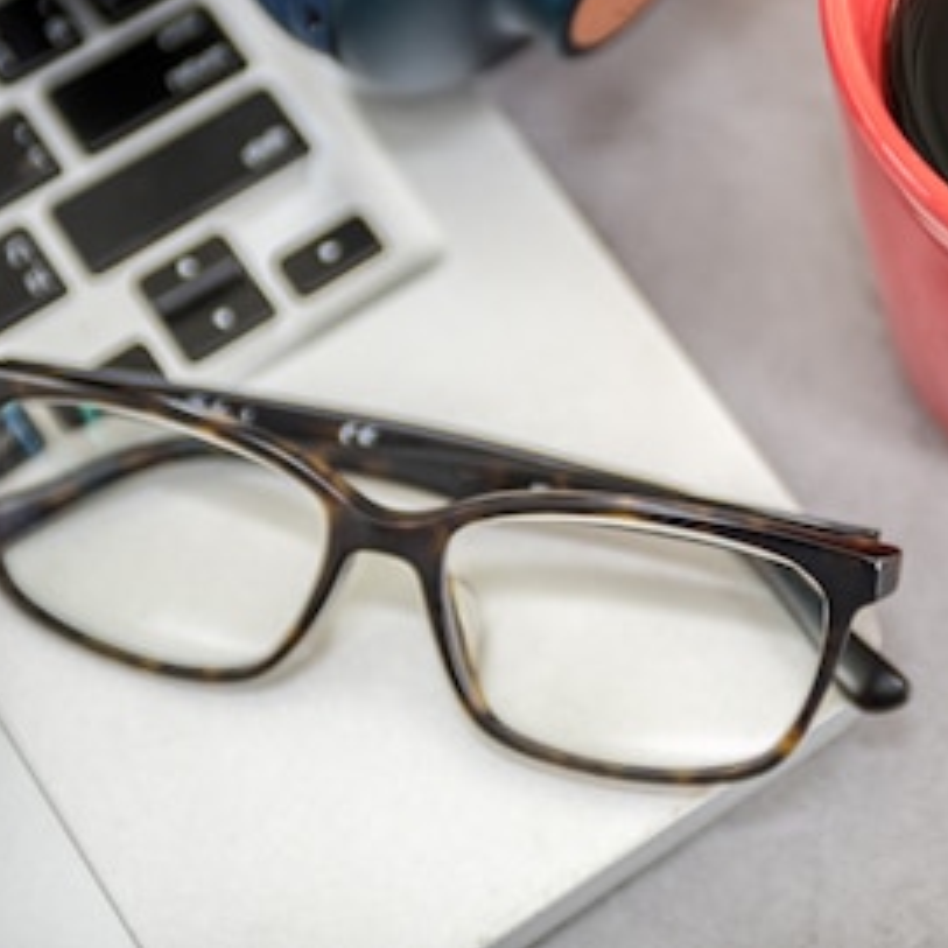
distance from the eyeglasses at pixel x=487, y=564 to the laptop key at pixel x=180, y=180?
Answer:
0.076 metres.
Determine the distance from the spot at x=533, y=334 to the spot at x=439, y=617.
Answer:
0.051 metres.
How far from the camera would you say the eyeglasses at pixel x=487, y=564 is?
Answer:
0.534 metres.
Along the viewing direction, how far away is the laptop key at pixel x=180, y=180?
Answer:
0.551 metres.
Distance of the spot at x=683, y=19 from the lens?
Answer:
0.593 metres.
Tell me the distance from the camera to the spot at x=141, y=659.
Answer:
0.524 metres.
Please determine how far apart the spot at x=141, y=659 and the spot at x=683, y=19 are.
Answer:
0.140 metres.
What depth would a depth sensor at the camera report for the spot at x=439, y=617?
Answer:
0.521 metres.
